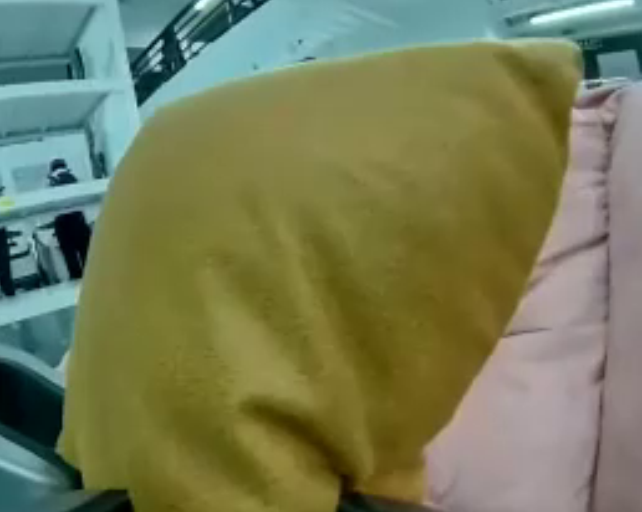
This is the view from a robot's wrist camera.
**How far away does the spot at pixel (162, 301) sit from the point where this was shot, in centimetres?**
8.0 centimetres.

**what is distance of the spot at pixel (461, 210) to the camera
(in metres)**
0.082 metres.

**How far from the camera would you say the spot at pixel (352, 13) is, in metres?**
3.847 metres.

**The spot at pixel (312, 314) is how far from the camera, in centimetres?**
7.8 centimetres.

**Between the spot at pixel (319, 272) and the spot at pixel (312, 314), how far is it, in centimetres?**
0.9 centimetres.

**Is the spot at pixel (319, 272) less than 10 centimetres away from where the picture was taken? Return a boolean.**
True

